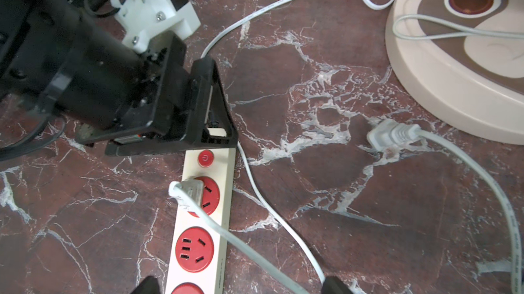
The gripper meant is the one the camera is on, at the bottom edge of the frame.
The end effector reaches the beige fan @ (475, 70) with its fingertips after moving 20.7 cm right, 6.9 cm up and 14.8 cm forward.
In the left-right direction, the red button @ (205, 158) is displaced from the claw by 3.7 cm left.
The lateral correction needed for the white plug @ (188, 191) is to the left.
The white plug @ (188, 191) lies ahead of the gripper tips, along the gripper axis, by 10.4 cm.
Measured along the approach axis, the fingertips are short of the red button @ (205, 158) by 14.1 cm.
